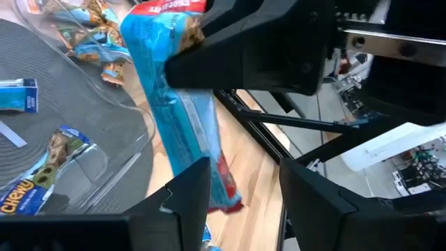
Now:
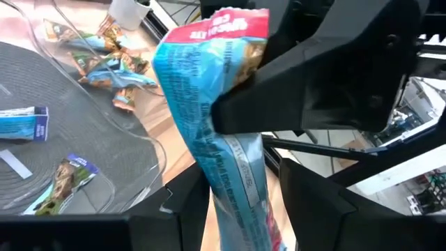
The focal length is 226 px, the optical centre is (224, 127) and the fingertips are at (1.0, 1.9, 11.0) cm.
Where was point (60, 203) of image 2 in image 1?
[56, 169]
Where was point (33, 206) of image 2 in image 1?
[30, 171]
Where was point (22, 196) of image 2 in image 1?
[19, 163]
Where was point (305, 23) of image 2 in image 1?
out of view
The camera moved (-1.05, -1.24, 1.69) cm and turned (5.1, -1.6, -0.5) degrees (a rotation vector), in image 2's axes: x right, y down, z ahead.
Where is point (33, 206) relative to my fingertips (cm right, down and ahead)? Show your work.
Match in image 1: (30, 171)
Lens distortion: small
Corrected for the turn = (30, 171) rotated by (-5.1, 1.6, 0.5) degrees = (36, 189)
Shift in y = 189 − 206 = -17 px
Pixels from centre = 189 − 127 = 62 px
Depth = (focal length × move down − pixels from centre × move ahead) ÷ shift = (226 × (-1.24) − 62 × 1.69) ÷ (-17) = (-280.24 − 104.78) ÷ (-17) = -385.02 ÷ (-17) = 22.6 cm
Right of the camera ≈ -19.4 cm
Down from the camera ≈ 8.0 cm
Offset = (right, down, depth) − fingertips = (-19.4, 8.0, 22.6) − (1.0, 1.9, 11.0) = (-20.4, 6.1, 11.6) cm
Would closing now pinch that exact spot? no
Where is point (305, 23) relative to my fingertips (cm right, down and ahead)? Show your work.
Match in image 1: out of view, so can't triangulate
Estimated depth ≈ 12.3 cm
Right of the camera = (x − centre x) × depth ÷ focal length = (305 − 224) × 12.3 ÷ 226 = 4.4 cm
Down from the camera = (y − centre y) × depth ÷ focal length = (23 − 127) × 12.3 ÷ 226 = -5.7 cm
Offset = (right, down, depth) − fingertips = (4.4, -5.7, 12.3) − (1.0, 1.9, 11.0) = (3.4, -7.6, 1.3) cm
Would closing now pinch that exact spot? no
